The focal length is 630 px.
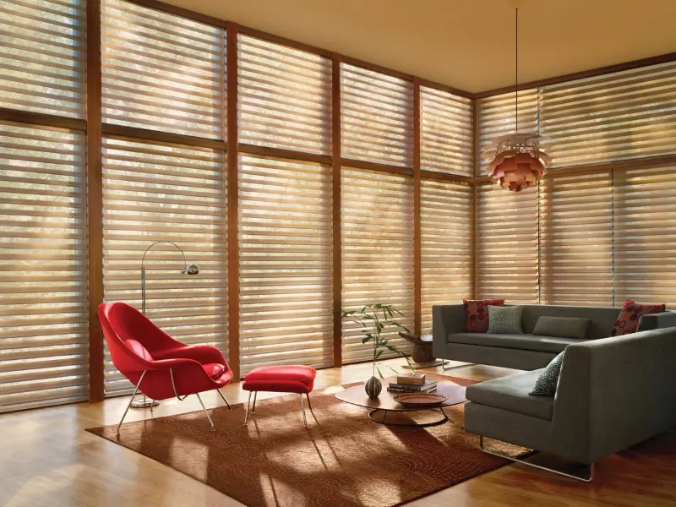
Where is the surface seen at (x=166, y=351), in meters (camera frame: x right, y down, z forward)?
(-1.46, 0.83, 5.36)

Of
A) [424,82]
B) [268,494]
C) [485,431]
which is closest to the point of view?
[268,494]

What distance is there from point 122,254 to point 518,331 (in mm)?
4281

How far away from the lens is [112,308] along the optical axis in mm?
5184

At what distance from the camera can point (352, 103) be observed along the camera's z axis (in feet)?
25.9

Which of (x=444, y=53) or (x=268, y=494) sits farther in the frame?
(x=444, y=53)

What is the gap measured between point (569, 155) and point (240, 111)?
4.45 meters

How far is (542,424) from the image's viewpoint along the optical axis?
373 cm

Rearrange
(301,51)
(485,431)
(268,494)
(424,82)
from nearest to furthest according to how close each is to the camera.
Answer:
(268,494) → (485,431) → (301,51) → (424,82)

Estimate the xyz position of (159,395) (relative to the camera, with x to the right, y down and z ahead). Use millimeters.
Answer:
(-1345, 1065, 4766)

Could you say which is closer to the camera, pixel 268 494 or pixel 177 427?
pixel 268 494

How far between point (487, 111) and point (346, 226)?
3.17 meters

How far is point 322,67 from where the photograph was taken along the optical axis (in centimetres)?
754

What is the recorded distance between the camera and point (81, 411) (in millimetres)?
5316

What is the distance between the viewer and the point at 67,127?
5.55 metres

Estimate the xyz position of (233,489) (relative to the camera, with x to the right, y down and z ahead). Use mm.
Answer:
(-568, 1285, 3447)

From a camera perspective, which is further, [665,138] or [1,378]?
[665,138]

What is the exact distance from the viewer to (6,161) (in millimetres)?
5285

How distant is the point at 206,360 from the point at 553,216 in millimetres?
5330

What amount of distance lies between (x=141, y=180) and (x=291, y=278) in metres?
1.99

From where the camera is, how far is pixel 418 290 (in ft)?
28.0

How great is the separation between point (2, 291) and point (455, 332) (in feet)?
15.3

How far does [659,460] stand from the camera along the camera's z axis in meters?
3.98
